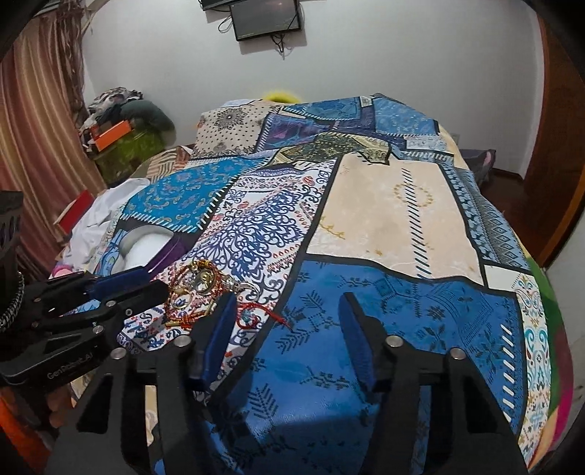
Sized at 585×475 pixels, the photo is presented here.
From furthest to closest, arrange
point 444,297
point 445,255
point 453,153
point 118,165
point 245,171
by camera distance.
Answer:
point 118,165, point 453,153, point 245,171, point 445,255, point 444,297

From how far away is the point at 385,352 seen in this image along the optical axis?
69mm

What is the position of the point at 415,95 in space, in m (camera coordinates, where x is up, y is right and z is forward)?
(0.930, 0.833, 1.034)

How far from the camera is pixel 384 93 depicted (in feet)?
3.58

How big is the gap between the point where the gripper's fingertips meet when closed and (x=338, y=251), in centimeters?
6.9

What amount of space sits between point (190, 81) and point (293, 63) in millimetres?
733

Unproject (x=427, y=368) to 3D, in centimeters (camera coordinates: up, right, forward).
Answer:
(-4.5, 5.0, 5.9)

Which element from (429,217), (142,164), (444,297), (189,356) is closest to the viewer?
(189,356)

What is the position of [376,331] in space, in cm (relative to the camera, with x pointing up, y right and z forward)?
(-3.6, 3.6, 8.0)

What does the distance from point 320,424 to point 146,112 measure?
181.4cm

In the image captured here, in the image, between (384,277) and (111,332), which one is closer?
(111,332)

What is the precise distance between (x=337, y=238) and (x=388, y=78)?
1.42m

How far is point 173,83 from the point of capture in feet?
3.95

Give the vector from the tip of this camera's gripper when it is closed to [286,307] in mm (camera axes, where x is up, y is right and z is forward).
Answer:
(-7, 0, 17)

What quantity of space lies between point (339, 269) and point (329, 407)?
0.329 feet

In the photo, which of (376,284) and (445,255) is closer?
(376,284)

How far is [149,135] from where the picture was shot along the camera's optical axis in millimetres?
1371

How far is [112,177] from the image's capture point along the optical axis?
133.5 cm

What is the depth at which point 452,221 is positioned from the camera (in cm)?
20.1

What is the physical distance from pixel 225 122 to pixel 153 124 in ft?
4.00

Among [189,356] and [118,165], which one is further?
[118,165]

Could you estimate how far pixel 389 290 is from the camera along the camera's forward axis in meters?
0.14

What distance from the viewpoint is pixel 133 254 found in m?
0.25

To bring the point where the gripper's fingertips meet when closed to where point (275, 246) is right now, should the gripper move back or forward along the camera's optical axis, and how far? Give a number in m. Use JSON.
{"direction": "forward", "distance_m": 0.062}

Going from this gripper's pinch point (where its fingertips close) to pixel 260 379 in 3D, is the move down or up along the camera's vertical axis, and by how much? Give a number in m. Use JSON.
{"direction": "down", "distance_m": 0.033}

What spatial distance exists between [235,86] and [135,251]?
1.44m

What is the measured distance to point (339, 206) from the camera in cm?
22.3
